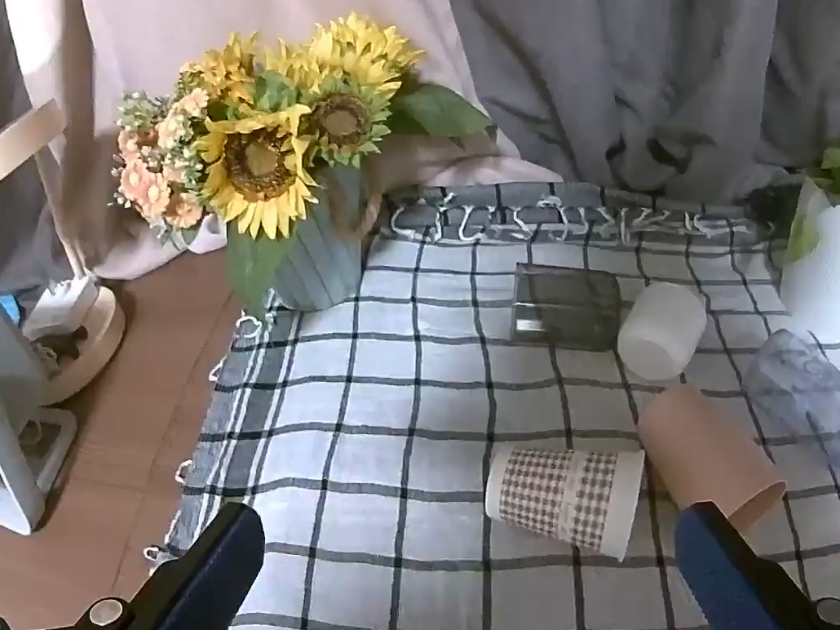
How wide should I open the fingers to get around the checked paper cup at 576,496? No need to be exact.

Around 55 mm across.

Nearer to camera: the checked paper cup at 576,496, or the white cup at 662,330?

The checked paper cup is the nearer one.

